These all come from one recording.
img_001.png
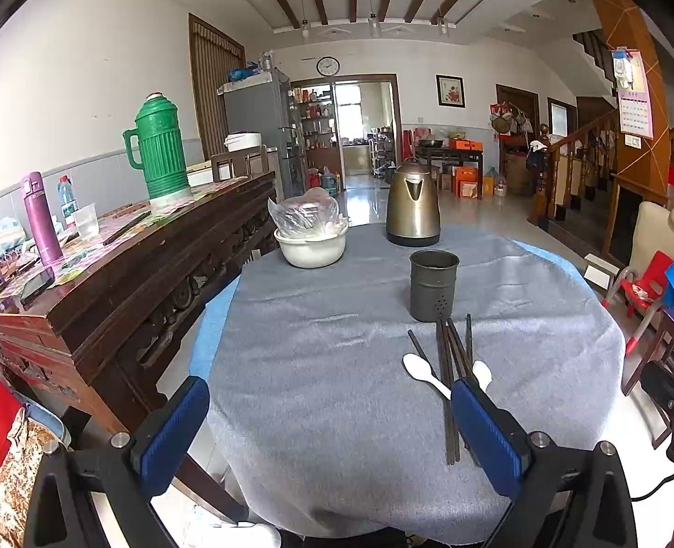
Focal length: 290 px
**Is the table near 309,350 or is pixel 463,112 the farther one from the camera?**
pixel 463,112

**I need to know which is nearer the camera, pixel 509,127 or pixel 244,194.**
pixel 244,194

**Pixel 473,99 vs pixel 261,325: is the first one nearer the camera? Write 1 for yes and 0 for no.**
0

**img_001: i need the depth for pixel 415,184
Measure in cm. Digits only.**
69

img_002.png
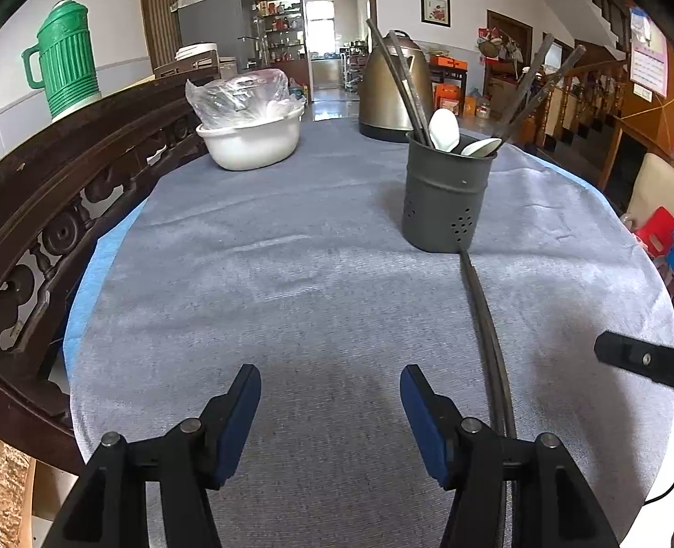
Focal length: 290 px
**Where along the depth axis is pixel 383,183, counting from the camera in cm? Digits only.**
37

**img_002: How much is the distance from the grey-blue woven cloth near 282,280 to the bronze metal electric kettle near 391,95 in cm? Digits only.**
42

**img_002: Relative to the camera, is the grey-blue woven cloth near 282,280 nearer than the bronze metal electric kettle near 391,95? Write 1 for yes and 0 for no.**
1

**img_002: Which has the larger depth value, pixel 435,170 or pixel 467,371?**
pixel 435,170

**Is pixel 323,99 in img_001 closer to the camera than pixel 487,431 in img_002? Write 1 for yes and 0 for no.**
0

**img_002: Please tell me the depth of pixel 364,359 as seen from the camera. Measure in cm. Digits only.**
18

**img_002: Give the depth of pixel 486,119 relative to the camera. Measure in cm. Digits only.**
349

